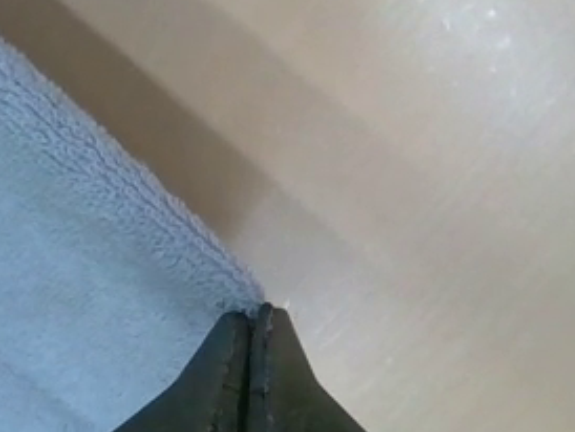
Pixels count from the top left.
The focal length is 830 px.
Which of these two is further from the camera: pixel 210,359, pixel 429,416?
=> Pixel 429,416.
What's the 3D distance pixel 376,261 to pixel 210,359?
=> 0.101 meters.
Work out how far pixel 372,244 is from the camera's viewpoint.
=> 0.207 meters.
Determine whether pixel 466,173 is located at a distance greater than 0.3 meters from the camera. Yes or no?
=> No.
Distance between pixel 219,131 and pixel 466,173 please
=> 0.060 meters.
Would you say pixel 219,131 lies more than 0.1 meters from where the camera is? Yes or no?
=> Yes.
